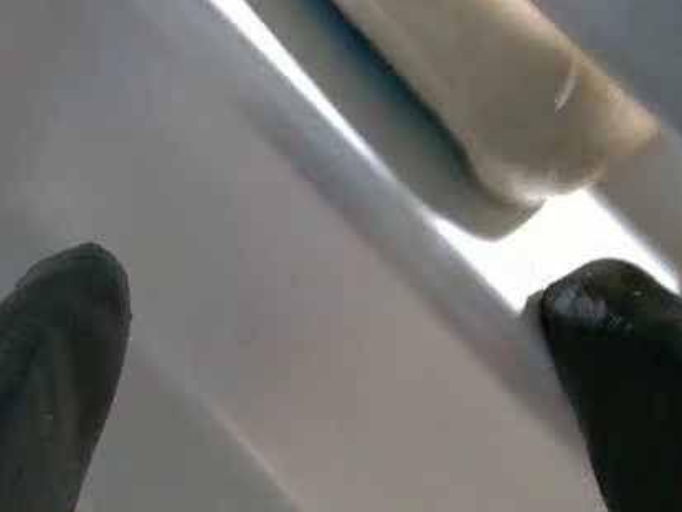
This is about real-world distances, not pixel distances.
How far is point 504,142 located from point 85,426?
70 millimetres

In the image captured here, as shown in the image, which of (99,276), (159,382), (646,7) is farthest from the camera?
(159,382)

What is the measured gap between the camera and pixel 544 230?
0.108m

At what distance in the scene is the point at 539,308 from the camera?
10.1cm

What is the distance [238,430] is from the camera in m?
0.286

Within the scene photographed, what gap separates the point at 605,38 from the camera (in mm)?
72

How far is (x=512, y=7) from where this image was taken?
0.088 m

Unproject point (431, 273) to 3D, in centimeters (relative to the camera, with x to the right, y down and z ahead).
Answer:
(1.4, 0.3, 10.3)

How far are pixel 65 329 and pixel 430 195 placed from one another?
0.056 meters

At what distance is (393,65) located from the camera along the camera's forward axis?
107 mm

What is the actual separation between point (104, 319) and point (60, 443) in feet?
0.063

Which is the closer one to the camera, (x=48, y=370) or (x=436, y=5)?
(x=48, y=370)

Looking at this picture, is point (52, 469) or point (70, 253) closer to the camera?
point (52, 469)

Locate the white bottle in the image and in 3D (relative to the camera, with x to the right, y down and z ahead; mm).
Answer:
[458, 45], at (16, -30, 95)

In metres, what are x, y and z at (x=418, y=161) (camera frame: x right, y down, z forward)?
(0.012, -0.015, 0.104)

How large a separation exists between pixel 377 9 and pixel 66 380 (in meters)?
0.069

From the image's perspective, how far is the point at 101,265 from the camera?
91 mm

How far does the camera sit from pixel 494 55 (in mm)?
93
